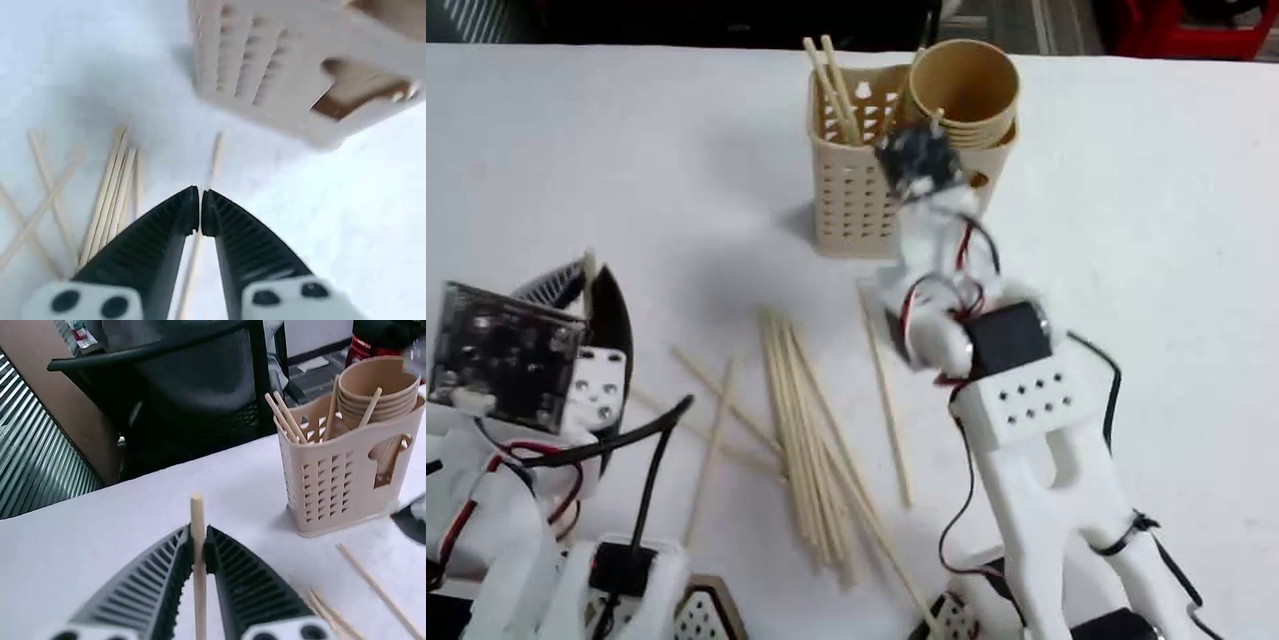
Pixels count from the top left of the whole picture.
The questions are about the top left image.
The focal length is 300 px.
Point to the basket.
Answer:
(299, 73)

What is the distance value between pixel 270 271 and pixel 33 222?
23.8cm

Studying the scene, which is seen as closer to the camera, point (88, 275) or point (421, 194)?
point (88, 275)

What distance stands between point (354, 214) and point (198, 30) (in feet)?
0.638

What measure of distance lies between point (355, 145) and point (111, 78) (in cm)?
23.3

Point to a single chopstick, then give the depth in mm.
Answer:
(217,157), 267 mm

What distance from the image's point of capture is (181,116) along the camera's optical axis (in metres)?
0.276

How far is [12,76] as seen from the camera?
0.291m

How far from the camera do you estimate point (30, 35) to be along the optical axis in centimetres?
30.7

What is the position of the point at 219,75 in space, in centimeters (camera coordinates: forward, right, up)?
(22.1, 0.8, 5.8)

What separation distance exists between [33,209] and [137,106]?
12.5 centimetres

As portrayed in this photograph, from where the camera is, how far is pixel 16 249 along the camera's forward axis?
0.818 feet

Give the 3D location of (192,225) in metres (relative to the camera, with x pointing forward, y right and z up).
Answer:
(0.127, -0.007, -0.029)

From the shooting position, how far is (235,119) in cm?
27.5

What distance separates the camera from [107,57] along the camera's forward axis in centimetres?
29.9

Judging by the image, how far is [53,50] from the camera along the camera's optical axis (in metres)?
0.301

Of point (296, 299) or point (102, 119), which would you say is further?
point (102, 119)

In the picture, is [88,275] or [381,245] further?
[381,245]

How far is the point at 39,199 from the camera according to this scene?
259 mm
